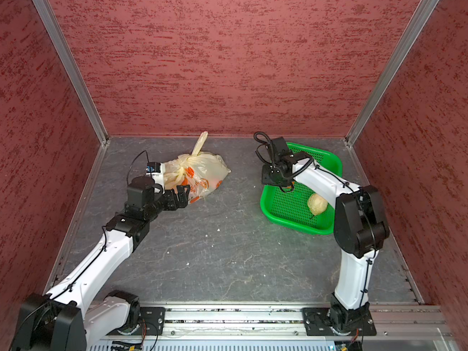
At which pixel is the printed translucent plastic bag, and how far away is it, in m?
(203, 172), 0.979 m
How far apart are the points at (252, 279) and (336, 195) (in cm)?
42.9
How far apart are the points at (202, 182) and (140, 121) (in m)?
0.458
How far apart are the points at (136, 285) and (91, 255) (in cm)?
37.4
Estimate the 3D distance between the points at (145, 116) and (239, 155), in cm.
46.5
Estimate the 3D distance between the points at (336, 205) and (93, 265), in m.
0.500
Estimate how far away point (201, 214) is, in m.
0.984
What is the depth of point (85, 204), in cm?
103.4
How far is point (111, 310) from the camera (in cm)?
58.2
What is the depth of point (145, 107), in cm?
113.6
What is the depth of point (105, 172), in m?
1.122
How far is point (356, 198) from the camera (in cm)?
52.9
